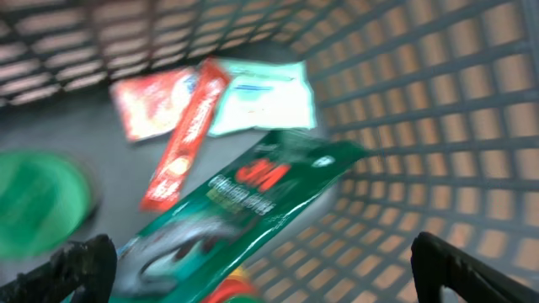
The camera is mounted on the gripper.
- Sliding the green-lidded jar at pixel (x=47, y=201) straight sideways out of the frame, which way is the shorter trip, right or left?
Options: right | left
- left
- Interpolating halfway from the pale green pack toward the green-lidded jar, is the new point to the left or right of where you started?
Options: right | left
- left
- Making a collage where they overlap and the real depth order is kept, which of the pale green pack or the green-lidded jar goes behind?
Options: the green-lidded jar | the pale green pack
- the pale green pack
- Counting pixel rows from the top of the image, which of the pale green pack or the green-lidded jar has the lower row index?
Options: the pale green pack | the green-lidded jar
- the pale green pack
- If this scene were split into depth-ordered layers for compositing, would the layer for the green-lidded jar sit below the layer for the pale green pack?
Options: no | yes
- no
